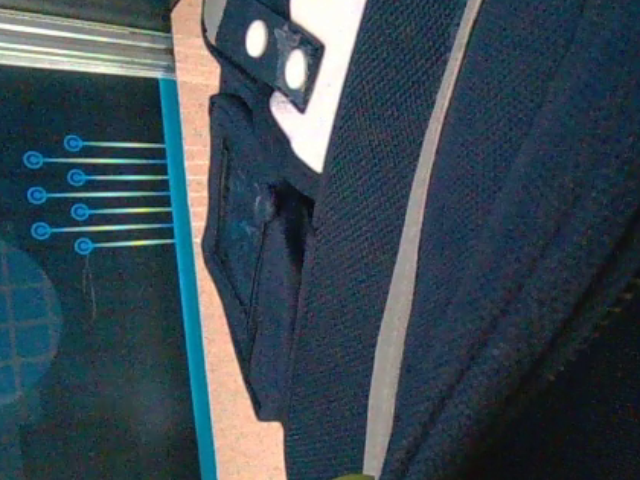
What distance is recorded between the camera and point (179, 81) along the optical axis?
2.147ft

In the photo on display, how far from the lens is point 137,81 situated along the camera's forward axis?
0.706 m

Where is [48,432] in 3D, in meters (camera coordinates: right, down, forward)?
(-0.278, 0.198, 0.628)

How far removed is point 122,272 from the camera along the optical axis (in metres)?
0.678

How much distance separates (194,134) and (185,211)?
4.21 inches

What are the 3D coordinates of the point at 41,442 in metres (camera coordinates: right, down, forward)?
(-0.283, 0.208, 0.625)

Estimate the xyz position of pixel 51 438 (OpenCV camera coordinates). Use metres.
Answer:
(-0.276, 0.205, 0.629)

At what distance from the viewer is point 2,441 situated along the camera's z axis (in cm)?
61.0

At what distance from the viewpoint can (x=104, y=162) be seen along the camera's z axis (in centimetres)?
68.2

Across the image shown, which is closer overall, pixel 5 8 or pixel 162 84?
pixel 5 8

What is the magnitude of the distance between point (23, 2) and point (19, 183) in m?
0.173

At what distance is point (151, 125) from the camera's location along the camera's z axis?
2.328 ft

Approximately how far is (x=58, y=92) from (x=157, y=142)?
109 millimetres

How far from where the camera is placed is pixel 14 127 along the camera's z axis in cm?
64.3

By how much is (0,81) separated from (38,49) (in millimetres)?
49

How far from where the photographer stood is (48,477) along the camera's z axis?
624 mm

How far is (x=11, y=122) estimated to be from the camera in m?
0.642

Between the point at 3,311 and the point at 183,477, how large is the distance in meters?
0.263

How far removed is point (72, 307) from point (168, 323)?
101 millimetres
